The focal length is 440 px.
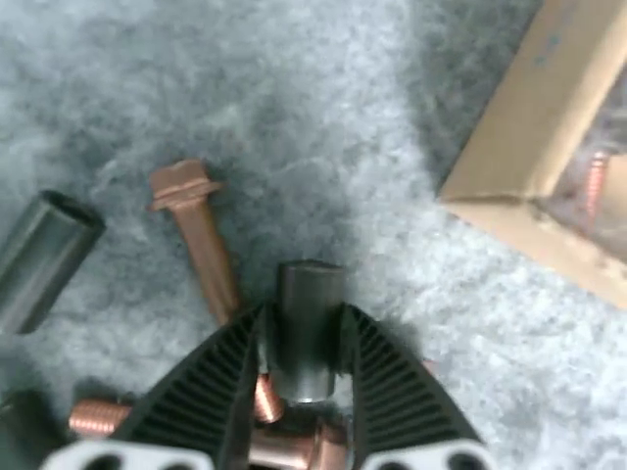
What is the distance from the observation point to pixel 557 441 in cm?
13.3

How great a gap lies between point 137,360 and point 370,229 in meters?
0.07

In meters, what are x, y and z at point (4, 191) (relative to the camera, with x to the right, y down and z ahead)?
(-0.085, -0.012, 0.117)

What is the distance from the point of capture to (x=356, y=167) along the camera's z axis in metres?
0.12

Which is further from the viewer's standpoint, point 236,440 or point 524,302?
point 524,302

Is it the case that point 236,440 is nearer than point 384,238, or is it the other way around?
point 236,440

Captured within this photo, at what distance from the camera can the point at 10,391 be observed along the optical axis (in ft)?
0.40

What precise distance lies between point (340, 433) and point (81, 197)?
0.312 ft

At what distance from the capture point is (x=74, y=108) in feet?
0.38

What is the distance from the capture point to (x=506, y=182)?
0.09m

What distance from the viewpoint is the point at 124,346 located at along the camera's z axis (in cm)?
12.3

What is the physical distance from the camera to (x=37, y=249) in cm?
10.9

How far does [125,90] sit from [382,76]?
2.72 inches

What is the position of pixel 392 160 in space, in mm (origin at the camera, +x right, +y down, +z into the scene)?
(18, -21, 125)

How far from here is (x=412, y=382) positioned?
93 millimetres

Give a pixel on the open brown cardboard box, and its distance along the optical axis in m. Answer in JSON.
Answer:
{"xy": [519, 147], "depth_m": 0.093}

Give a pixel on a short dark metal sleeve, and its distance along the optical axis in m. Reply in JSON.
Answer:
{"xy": [309, 295], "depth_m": 0.110}

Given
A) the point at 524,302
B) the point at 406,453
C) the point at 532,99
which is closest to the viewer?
the point at 406,453

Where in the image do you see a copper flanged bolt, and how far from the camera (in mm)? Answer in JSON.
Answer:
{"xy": [198, 246], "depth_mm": 115}

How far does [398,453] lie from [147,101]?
0.10 meters
